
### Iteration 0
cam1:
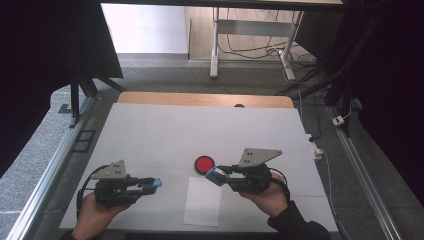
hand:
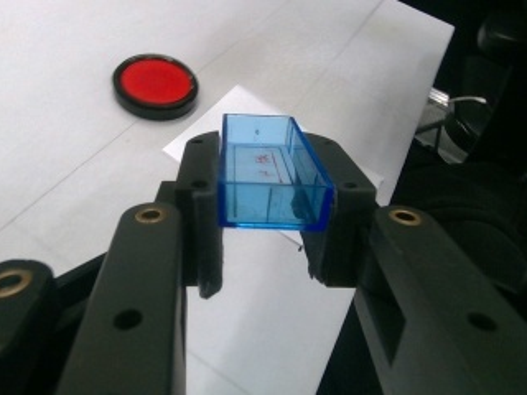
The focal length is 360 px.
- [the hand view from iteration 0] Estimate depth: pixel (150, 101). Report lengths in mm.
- It's 269mm away.
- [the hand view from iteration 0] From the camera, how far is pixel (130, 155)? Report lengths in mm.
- Roughly 251mm from the viewpoint.

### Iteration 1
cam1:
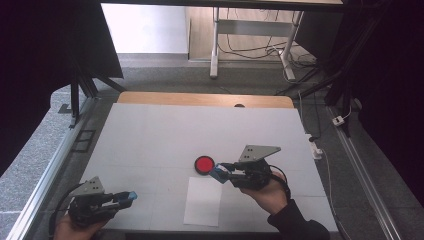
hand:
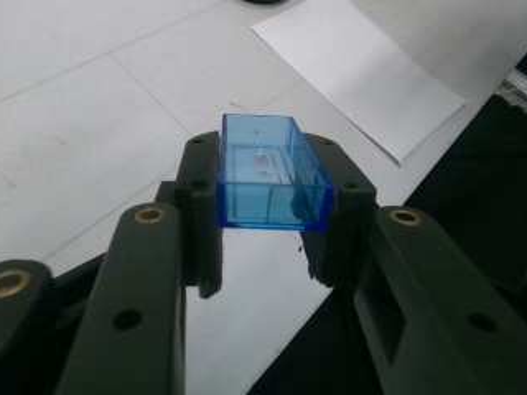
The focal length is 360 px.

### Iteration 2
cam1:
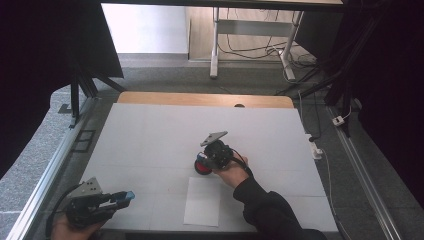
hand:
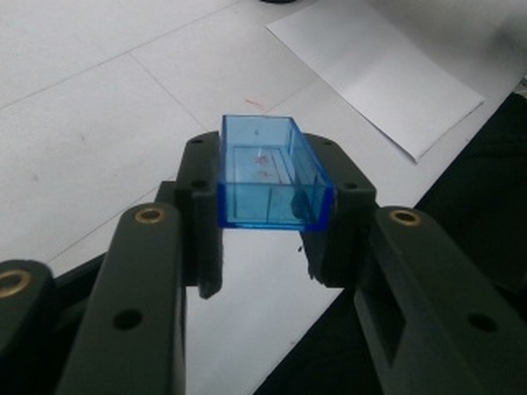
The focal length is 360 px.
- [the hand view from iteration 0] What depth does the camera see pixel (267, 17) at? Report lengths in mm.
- About 410mm from the camera.
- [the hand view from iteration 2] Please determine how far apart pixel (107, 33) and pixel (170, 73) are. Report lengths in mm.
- My estimate is 52mm.
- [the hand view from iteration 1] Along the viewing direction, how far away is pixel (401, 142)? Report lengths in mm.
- The depth is 259mm.
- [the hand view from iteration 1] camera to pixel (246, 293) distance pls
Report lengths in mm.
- That's 179mm.
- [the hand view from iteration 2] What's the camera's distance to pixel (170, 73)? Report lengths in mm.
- Looks like 230mm.
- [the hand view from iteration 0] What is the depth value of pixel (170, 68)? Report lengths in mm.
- Estimated at 297mm.
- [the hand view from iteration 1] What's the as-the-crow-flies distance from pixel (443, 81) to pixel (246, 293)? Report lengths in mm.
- About 248mm apart.
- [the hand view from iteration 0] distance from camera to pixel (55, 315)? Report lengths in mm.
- Looks like 58mm.
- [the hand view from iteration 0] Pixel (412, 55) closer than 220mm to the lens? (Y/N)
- N
